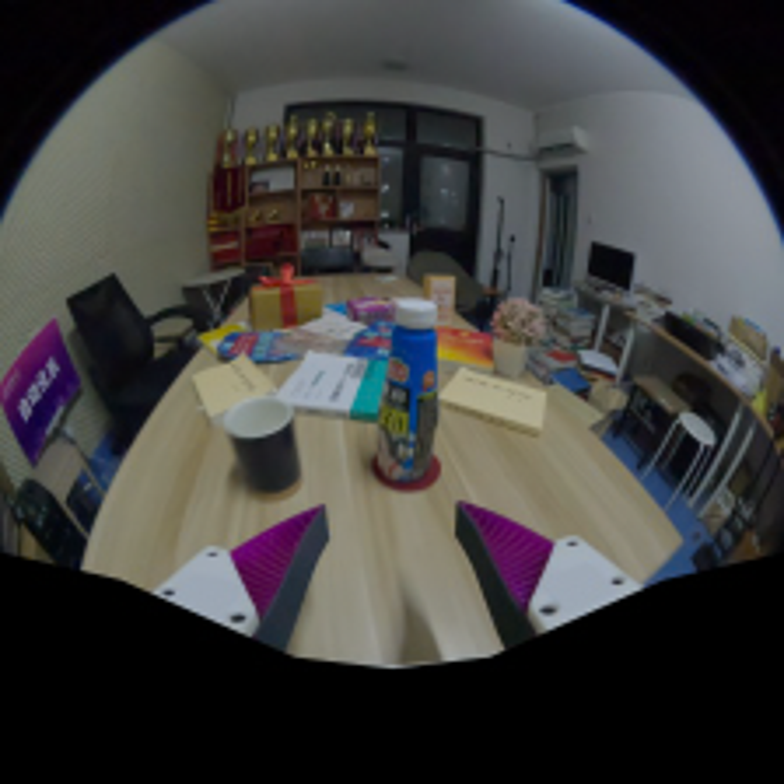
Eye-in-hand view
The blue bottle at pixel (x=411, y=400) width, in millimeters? 52
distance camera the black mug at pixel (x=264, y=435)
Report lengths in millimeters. 287
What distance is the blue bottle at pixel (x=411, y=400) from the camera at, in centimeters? 32.4
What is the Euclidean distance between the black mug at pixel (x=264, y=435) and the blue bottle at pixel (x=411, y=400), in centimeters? 15.7
